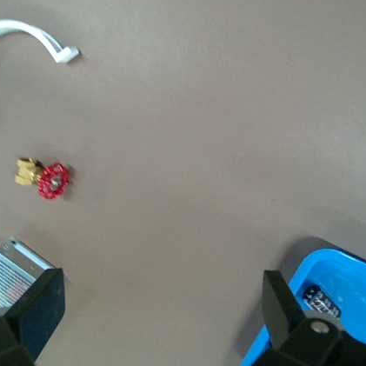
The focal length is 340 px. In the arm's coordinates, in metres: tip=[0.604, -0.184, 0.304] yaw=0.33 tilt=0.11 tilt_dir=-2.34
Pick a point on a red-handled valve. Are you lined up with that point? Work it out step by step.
Red-handled valve: at (47, 180)
Going straight down, the gripper lands at: (198, 175)
Offset right in the image ~ -0.200 m
Offset up in the image ~ 0.000 m
Image right, in the arm's axes = (cos(yaw), sin(yaw)) = (cos(0.33), sin(0.33)) = (0.946, 0.324)
Image up, in the arm's axes = (-sin(yaw), cos(yaw)) = (-0.324, 0.946)
Move = offset right * image right + offset up * image up = -0.200 * (0.946, 0.324) + 0.000 * (-0.324, 0.946) = (-0.189, -0.065) m
Target = tip + move = (0.604, -0.184) + (-0.189, -0.065) = (0.415, -0.249) m
Distance to move = sqrt((-0.189)**2 + (-0.065)**2) = 0.200 m
Lined up (within 0.02 m)? 0.200 >= 0.02, so no
